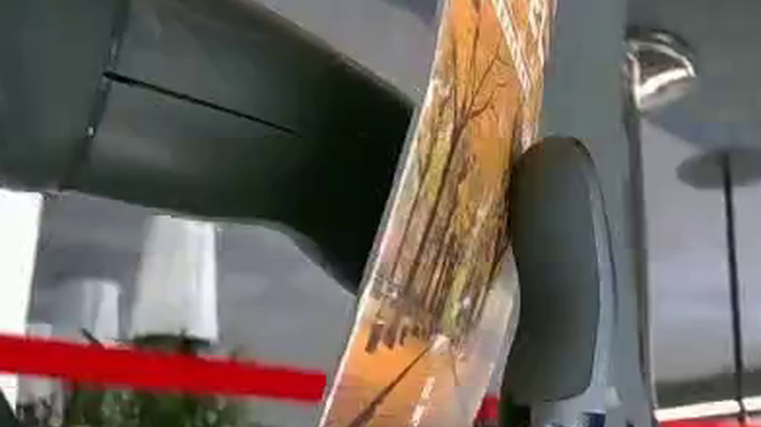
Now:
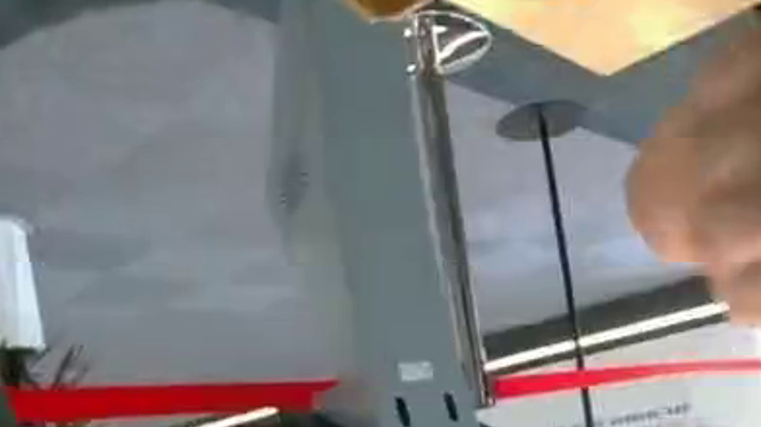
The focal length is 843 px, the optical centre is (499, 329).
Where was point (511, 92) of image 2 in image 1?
[703, 137]
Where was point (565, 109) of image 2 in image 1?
[752, 159]
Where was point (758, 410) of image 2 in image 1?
out of view
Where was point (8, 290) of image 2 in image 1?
[193, 282]
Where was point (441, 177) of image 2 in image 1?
[632, 209]
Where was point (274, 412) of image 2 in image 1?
hidden
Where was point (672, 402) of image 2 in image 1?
out of view
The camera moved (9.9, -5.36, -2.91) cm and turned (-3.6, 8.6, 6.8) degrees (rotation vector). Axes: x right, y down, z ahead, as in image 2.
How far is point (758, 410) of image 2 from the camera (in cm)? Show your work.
Same point in image 1: out of view, so can't triangulate
Depth: about 499.8 cm
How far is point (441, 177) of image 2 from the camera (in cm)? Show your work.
Same point in image 1: (632, 209)
Lens distortion: small
With the camera's turn undone = (632, 209) rotated by (3.6, -8.6, -6.8) degrees = (487, 149)
Disparity in x = 487 - 441 = 46 px
Pixels from centre = 487 - 499 = -12 px
Depth = (focal length * move right - pixels from centre * move ahead) / disparity = (843 * 9.9 - (-12) * (-2.91)) / 46 = (8345.7 - 34.92) / 46 = 8310.78 / 46 = 180.7 cm
